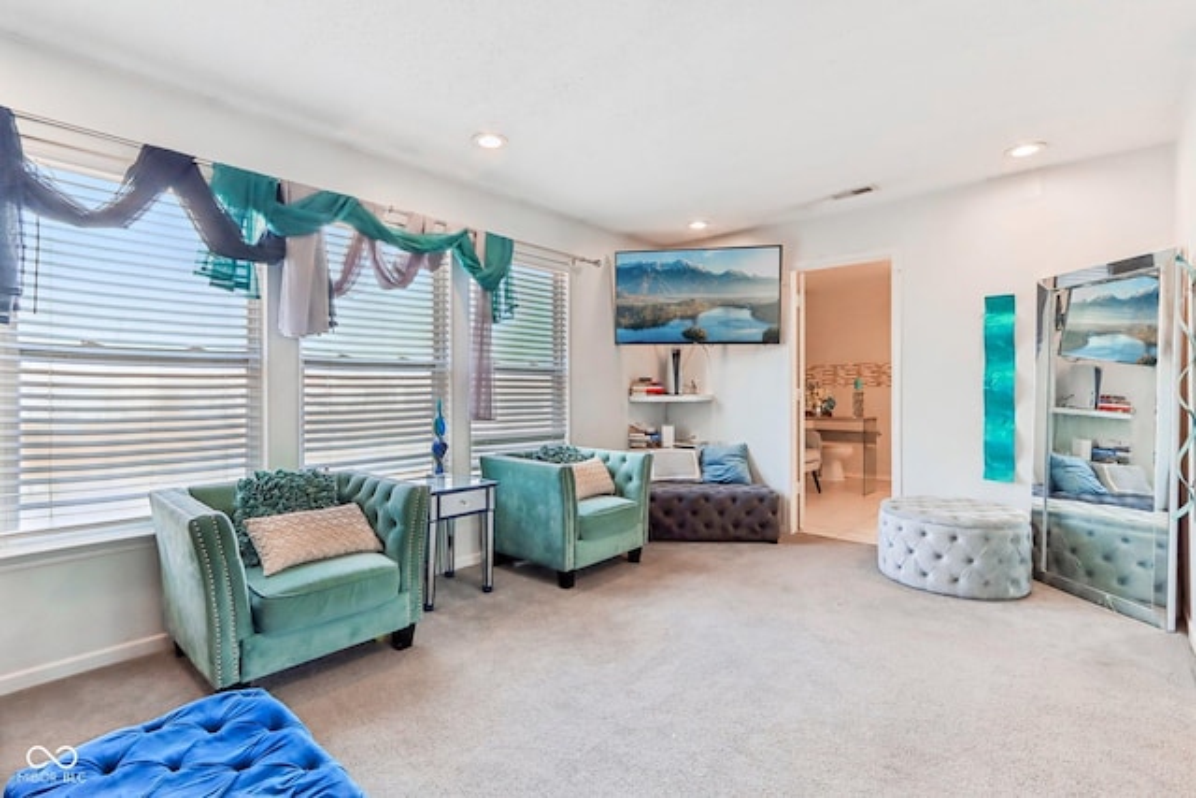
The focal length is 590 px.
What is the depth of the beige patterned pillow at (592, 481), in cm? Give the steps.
Edges: (575, 490), (614, 482)
Physical span ≈ 27.7 cm
Span in the image = √((614 − 575)² + (490 − 482)²) = 40 px
Distance from the camera = focal length × physical span ÷ span in the image = 590 × 27.7 ÷ 40 = 408.6 cm
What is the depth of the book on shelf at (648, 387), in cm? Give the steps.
Edges: (628, 388), (666, 388)
Physical span ≈ 34.2 cm
Span in the image = 666 − 628 = 38 px
Distance from the camera = focal length × physical span ÷ span in the image = 590 × 34.2 ÷ 38 = 531.0 cm
